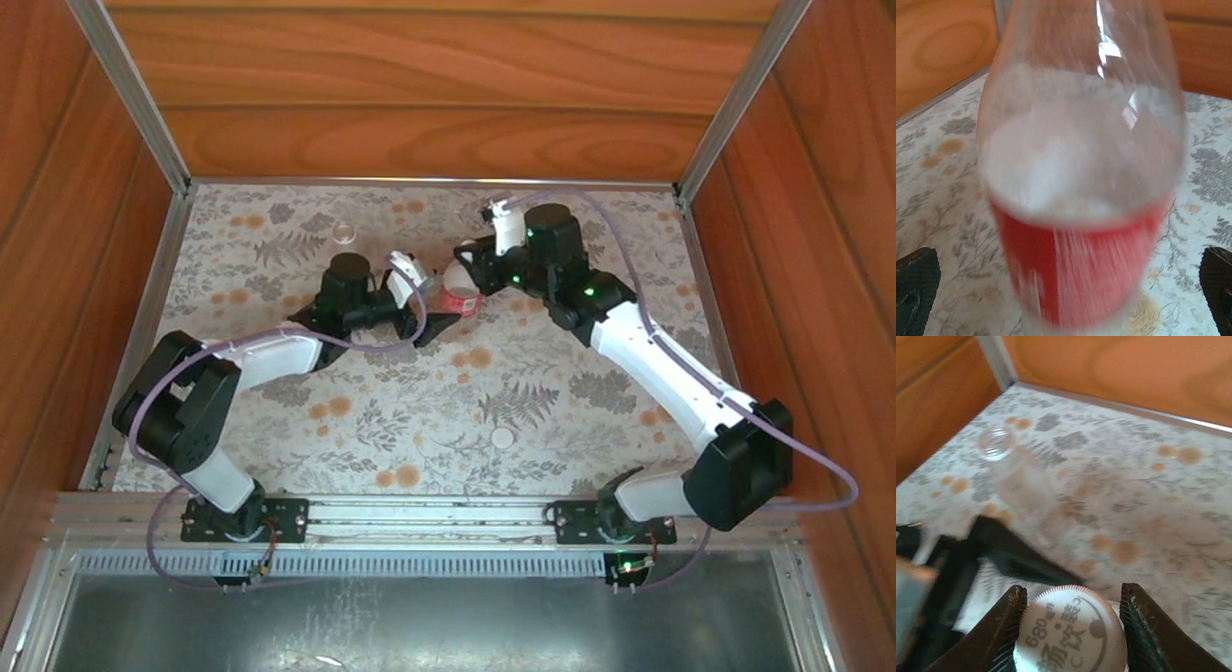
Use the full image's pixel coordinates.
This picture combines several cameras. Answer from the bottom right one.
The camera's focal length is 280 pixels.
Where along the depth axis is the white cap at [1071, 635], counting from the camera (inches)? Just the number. 3.0
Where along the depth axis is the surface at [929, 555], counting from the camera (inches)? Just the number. 7.0
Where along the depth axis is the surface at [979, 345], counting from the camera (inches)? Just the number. 28.1
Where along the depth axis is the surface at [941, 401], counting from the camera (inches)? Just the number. 27.2
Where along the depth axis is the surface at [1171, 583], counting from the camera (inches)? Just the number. 13.8
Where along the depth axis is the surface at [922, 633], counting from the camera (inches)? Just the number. 6.0
